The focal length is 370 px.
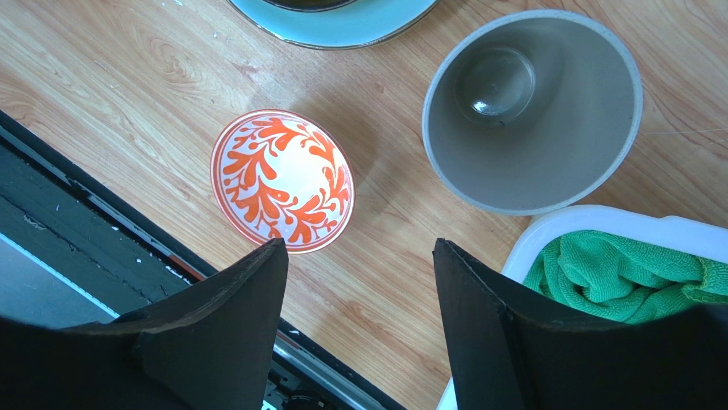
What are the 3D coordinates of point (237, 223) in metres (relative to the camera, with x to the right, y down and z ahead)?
(-0.103, 0.015, 0.300)

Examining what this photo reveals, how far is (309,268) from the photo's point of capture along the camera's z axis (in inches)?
14.80

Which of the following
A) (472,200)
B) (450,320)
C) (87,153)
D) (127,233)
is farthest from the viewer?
(127,233)

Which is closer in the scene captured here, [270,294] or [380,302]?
[270,294]

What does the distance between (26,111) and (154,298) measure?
0.769 feet

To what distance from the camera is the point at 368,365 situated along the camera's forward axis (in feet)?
1.36

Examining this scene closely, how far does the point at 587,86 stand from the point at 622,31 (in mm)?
98

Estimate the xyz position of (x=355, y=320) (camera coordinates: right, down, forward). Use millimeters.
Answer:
(-8, 121, 391)

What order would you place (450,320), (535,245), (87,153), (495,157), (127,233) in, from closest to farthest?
(450,320), (535,245), (495,157), (87,153), (127,233)

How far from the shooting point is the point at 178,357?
63 mm

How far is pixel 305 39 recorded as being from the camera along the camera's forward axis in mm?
252

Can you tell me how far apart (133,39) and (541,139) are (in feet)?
1.10

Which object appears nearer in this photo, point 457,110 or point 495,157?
point 495,157

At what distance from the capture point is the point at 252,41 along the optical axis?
0.968 ft

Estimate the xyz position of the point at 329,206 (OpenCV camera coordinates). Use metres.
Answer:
(-0.029, 0.001, 0.313)

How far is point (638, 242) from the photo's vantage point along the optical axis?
0.21 m

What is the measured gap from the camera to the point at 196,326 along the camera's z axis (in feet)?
0.23

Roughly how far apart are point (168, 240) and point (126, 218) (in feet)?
0.17

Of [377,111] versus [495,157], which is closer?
[495,157]

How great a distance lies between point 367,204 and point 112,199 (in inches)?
11.07

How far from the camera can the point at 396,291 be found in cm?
36.5

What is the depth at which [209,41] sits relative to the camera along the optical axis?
0.30 m

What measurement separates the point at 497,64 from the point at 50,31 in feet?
1.27
